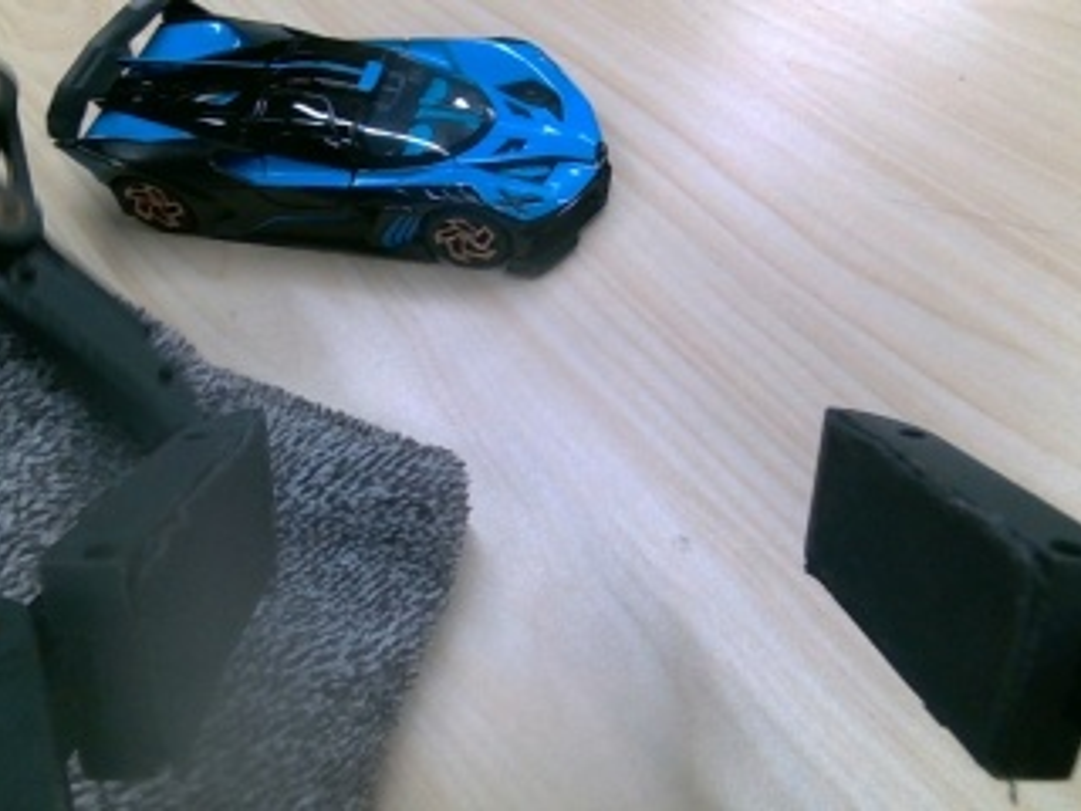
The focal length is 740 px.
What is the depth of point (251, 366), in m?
0.187
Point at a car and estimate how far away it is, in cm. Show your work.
Pixel: (261, 133)
Edges: (53, 102), (610, 166)
Span in pixels = sqrt((610 - 53)**2 + (166 - 102)**2) = 561 px
Actual span ~ 14.9 cm
Depth = focal length * actual span / span in pixels = 740 * 14.9 / 561 = 19.7 cm
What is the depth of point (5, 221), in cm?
10.3
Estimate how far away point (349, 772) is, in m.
0.109
